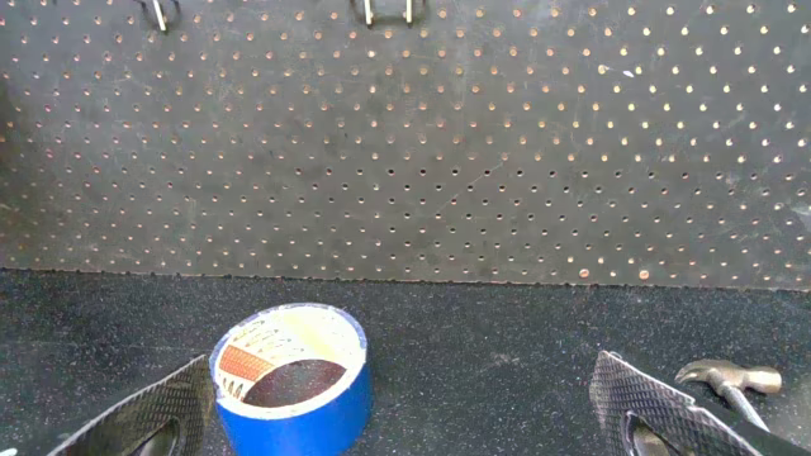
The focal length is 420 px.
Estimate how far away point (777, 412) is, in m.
0.26
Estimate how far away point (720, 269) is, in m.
0.36
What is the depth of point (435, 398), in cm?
27.3
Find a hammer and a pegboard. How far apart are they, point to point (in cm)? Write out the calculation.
Hammer: pixel (730, 378), depth ~ 26.5 cm
Pegboard: pixel (513, 141), depth ~ 32.2 cm
Gap across the image ~ 20.7 cm
Depth gap = 32.2 - 26.5 = 5.7 cm
Distance = sqrt(gap across the image**2 + depth gap**2) = sqrt(20.7**2 + 5.7**2) = 21.5 cm
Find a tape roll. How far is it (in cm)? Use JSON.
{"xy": [288, 367], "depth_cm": 29.6}
